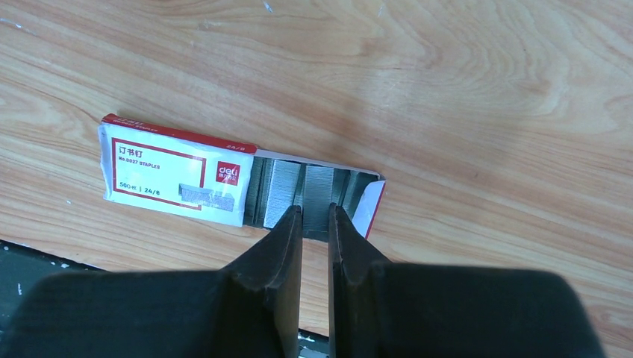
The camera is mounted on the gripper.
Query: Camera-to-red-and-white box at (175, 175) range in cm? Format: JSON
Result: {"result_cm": 14.4}
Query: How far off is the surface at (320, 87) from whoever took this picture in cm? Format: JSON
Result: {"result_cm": 14.0}
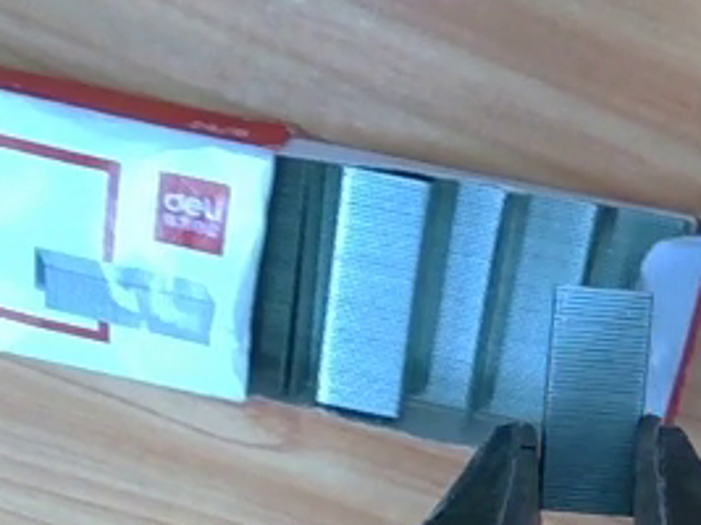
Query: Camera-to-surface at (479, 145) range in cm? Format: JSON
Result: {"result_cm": 16.0}
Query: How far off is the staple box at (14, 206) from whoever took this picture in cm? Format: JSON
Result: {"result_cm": 16.7}
